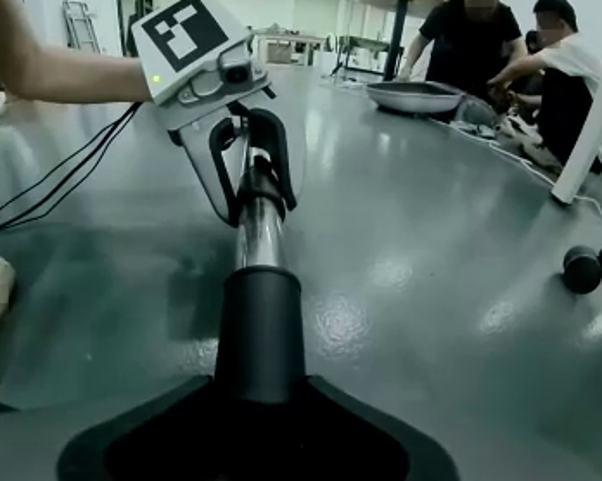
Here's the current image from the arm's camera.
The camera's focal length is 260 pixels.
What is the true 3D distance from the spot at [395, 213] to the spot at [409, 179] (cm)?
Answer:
Around 16.4 cm
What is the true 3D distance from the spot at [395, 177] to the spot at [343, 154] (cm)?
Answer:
Around 13.5 cm
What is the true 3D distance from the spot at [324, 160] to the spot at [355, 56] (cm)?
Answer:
Around 496.9 cm
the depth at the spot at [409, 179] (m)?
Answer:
Around 0.530 m
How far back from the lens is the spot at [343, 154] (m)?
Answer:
Around 0.594 m
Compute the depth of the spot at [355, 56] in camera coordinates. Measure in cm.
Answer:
Around 425.6 cm
